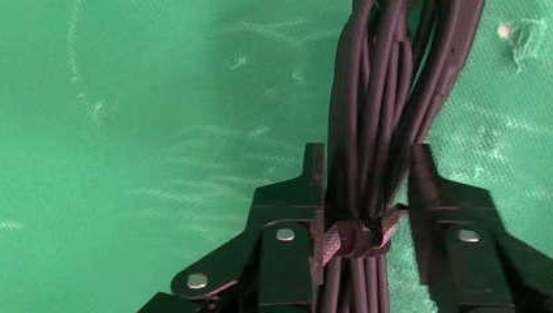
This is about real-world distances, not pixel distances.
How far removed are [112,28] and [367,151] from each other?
86 millimetres

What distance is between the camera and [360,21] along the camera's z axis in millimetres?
148

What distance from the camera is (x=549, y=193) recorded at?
6.98 inches

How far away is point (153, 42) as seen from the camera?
0.581 ft

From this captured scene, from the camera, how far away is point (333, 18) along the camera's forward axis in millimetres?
169

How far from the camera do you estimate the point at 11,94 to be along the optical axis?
0.611 feet

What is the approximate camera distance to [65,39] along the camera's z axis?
18.0cm

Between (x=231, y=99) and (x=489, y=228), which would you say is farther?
(x=231, y=99)

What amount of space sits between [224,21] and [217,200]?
0.057 metres

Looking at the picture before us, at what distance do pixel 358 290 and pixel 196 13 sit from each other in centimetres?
9.5

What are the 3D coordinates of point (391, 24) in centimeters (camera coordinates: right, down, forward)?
(3.0, -3.5, 14.6)

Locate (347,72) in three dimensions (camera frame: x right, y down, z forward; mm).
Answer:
(20, -23, 152)

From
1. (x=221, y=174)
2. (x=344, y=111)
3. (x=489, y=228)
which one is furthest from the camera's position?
(x=221, y=174)

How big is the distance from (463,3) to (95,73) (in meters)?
0.112

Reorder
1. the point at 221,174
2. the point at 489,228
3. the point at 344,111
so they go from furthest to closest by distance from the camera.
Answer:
the point at 221,174, the point at 344,111, the point at 489,228

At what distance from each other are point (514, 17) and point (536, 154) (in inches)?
1.74

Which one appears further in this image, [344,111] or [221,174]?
[221,174]

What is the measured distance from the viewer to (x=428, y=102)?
0.153 metres

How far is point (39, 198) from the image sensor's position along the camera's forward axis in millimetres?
195

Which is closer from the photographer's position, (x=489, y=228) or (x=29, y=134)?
(x=489, y=228)

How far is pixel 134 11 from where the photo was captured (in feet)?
0.574

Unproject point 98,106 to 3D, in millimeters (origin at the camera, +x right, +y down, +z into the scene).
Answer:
(-55, -16, 184)

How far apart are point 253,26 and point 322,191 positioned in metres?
0.061
